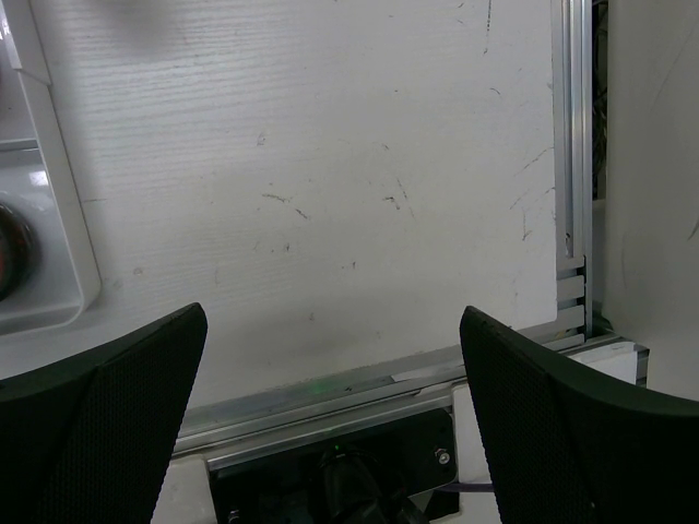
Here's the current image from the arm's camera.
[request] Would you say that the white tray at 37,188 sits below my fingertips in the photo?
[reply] no
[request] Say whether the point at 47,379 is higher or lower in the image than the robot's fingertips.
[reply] lower
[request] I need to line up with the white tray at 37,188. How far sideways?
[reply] left: 18.3 cm
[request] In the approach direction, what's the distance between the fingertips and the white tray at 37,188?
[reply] 11.6 cm
